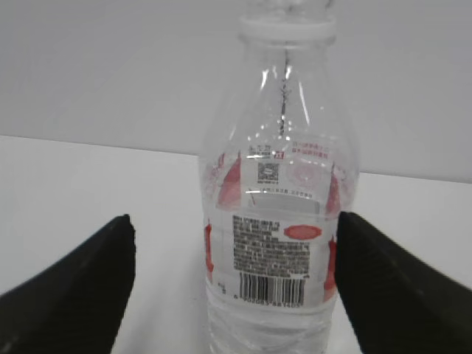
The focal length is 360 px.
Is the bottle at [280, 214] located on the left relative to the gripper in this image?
no
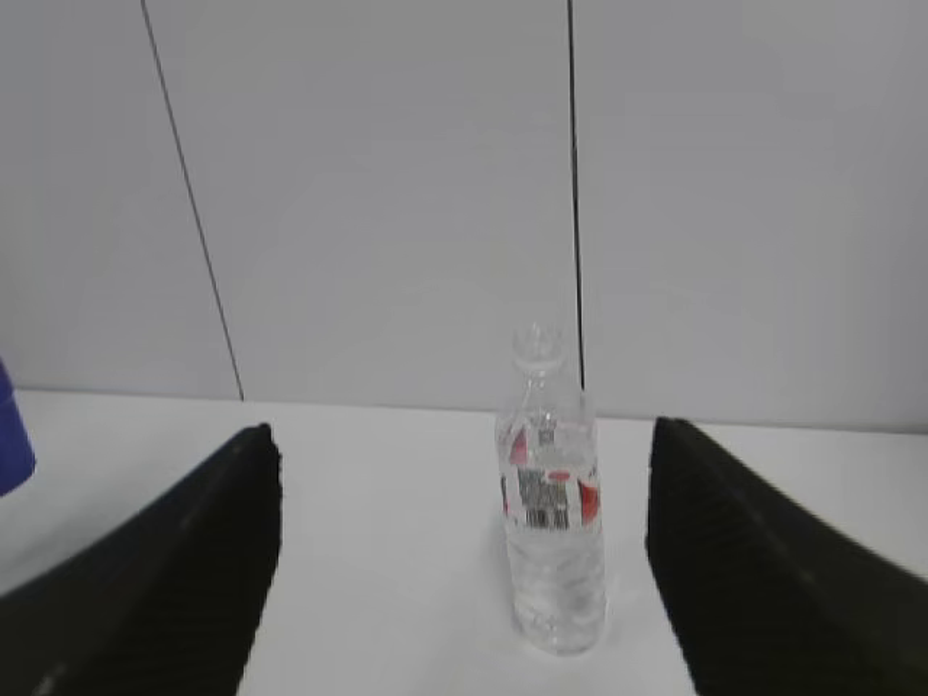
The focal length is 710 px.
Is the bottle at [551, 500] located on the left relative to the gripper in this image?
no
